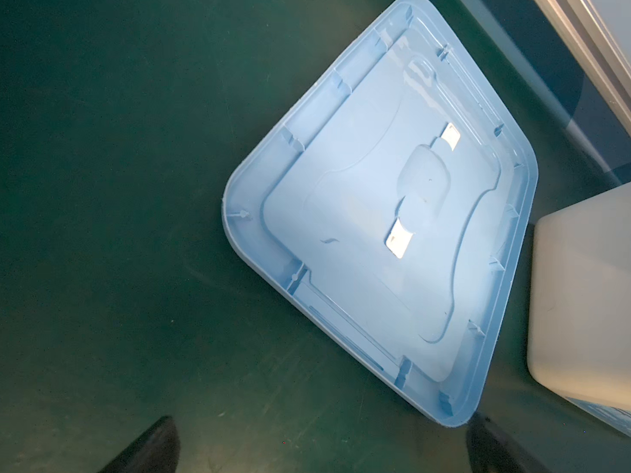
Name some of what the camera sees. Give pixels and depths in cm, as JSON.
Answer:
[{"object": "blue lid", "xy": [378, 226], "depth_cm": 22.6}]

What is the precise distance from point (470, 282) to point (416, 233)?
73mm

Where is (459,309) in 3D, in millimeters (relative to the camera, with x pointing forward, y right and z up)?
(248, 126, -61)

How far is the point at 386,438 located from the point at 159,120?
240mm

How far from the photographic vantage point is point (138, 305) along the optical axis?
0.147 m

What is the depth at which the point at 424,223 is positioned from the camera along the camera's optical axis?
25.0cm

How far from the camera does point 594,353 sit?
22.5 cm

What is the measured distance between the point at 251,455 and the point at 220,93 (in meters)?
0.205

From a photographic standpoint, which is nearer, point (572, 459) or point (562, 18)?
point (572, 459)

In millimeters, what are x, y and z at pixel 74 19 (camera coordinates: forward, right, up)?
(167, -129, 108)

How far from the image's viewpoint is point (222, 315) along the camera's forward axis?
164mm

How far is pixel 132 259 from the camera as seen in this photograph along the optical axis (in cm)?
15.1

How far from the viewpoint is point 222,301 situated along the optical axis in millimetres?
165

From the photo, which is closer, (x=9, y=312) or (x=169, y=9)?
(x=9, y=312)

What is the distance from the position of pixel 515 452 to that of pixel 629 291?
9.90 inches

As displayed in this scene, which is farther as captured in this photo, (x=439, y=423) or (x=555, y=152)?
(x=555, y=152)

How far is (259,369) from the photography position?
166 millimetres

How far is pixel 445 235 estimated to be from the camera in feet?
0.852
